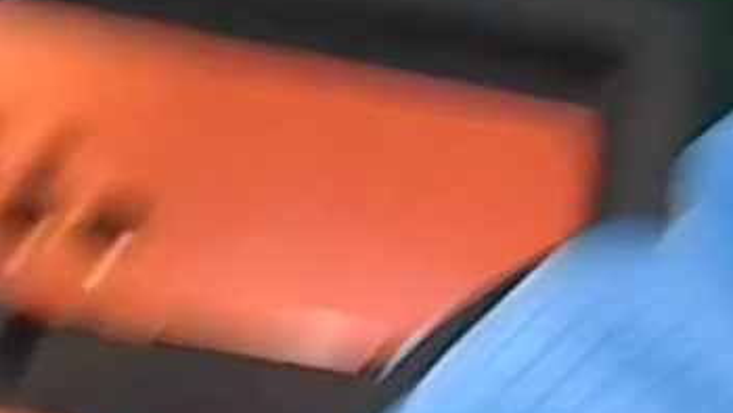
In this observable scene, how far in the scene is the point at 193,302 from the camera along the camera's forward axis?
0.31m

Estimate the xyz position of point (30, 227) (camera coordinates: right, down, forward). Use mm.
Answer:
(-83, 5, 314)

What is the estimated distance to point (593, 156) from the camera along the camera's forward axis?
325mm

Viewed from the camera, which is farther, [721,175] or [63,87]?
[63,87]

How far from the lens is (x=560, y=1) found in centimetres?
34.5

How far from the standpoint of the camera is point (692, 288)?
204 mm

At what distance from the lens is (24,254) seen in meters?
0.31

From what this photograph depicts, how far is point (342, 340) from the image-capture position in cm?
30.6

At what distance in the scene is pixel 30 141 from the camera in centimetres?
32.4

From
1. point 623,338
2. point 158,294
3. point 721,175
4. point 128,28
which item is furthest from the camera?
point 128,28

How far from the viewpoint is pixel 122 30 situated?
340 millimetres

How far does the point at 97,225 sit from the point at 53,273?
0.64 inches

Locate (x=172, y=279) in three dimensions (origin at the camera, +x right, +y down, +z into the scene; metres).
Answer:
(-0.047, 0.018, 0.310)

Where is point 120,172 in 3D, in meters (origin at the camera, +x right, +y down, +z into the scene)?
(-0.062, -0.008, 0.320)

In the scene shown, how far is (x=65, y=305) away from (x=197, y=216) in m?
0.04

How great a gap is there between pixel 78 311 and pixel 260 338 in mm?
45

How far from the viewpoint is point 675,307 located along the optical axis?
203mm

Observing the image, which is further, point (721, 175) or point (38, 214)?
point (38, 214)

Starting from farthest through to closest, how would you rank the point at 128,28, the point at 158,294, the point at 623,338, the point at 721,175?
the point at 128,28 > the point at 158,294 > the point at 721,175 > the point at 623,338

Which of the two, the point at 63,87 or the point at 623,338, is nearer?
the point at 623,338

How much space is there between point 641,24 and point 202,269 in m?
0.13
